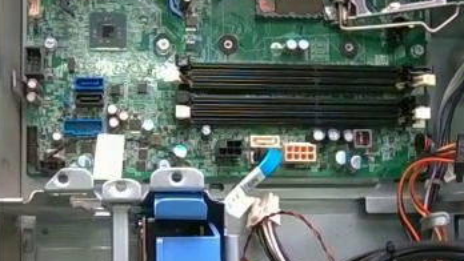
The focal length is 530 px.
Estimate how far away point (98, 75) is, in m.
0.31
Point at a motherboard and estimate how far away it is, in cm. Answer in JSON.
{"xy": [186, 37], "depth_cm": 31.7}
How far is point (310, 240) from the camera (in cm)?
33.0
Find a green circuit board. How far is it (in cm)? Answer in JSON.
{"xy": [106, 29], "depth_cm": 31.2}
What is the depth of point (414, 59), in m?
0.33
